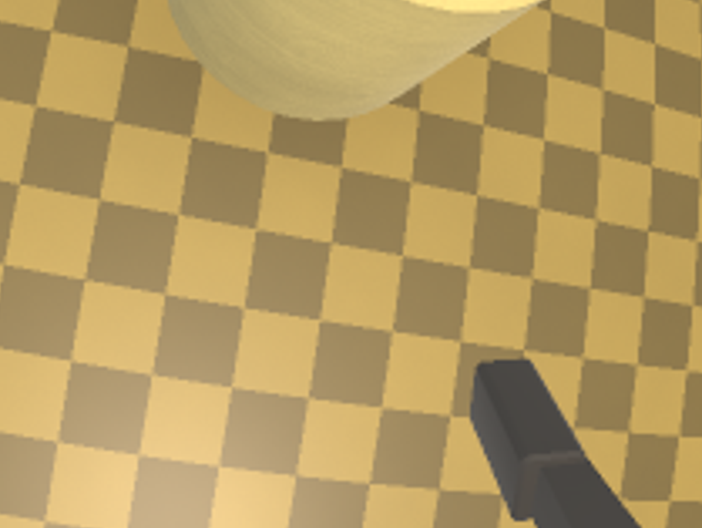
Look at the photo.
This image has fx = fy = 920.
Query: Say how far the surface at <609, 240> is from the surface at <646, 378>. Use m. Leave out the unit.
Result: 0.042
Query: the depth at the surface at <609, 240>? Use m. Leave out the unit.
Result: 0.259
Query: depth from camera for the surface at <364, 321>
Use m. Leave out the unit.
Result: 0.232
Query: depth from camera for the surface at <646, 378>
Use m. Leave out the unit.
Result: 0.261
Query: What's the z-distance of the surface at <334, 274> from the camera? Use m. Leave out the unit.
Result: 0.231
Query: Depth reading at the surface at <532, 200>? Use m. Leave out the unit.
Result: 0.252
